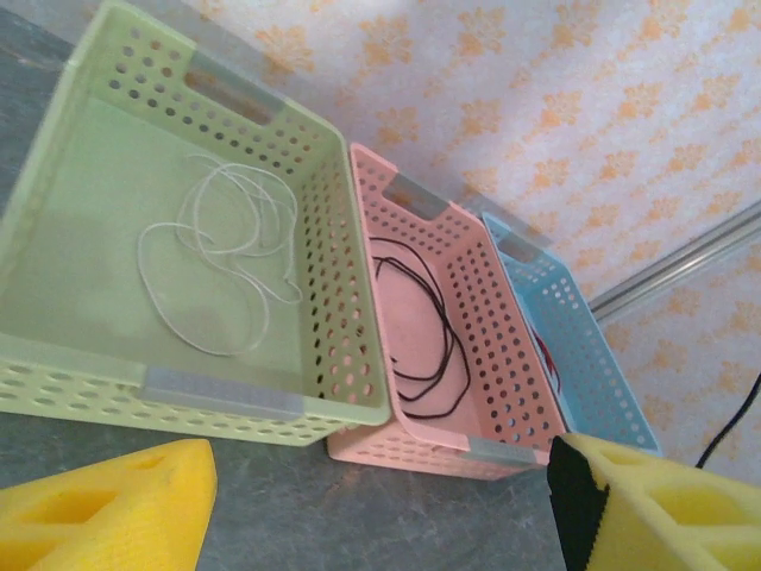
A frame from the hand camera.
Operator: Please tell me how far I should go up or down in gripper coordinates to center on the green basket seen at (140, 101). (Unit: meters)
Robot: 0.04 m up
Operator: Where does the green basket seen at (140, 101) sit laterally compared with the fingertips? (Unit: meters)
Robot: 0.20 m left
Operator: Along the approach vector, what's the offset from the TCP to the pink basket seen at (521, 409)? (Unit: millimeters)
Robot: 280 mm
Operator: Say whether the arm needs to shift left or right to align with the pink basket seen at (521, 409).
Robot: Right
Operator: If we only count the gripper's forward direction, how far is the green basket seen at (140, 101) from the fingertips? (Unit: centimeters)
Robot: 34 cm
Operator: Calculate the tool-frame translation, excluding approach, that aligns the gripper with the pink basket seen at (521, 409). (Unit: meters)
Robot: 0.13 m right / 0.23 m down
